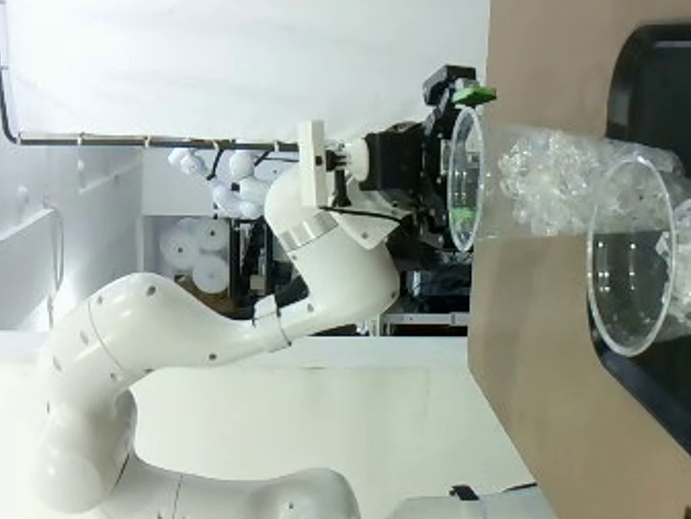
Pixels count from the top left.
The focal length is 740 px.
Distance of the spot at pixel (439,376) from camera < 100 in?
Yes.
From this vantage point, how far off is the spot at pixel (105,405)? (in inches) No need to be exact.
32 in.
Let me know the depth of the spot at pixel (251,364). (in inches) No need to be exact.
73 in.
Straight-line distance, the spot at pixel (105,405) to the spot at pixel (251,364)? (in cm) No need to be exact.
105 cm.
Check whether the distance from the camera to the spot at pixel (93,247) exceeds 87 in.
Yes.
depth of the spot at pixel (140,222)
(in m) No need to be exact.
5.82 m.
